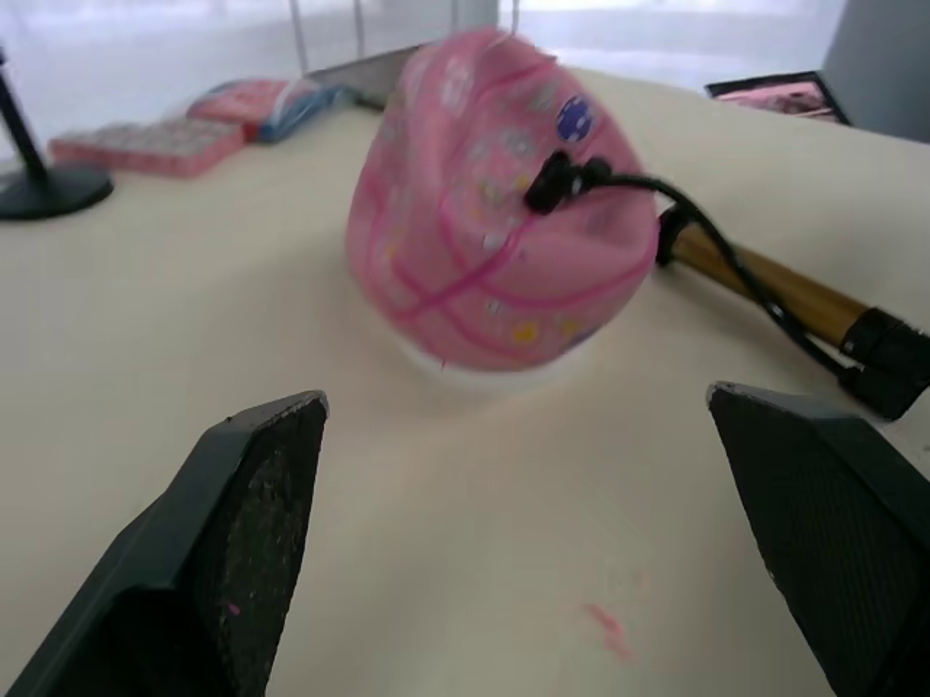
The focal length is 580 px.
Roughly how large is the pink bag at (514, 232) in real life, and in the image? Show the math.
True span ≈ 12.3 cm
Edges: (388, 107), (605, 323)
Span in the image = sqrt((605 - 388)^2 + (323 - 107)^2) = 306 px
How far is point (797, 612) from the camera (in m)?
0.077
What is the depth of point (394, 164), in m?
0.212
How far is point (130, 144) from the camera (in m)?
0.509
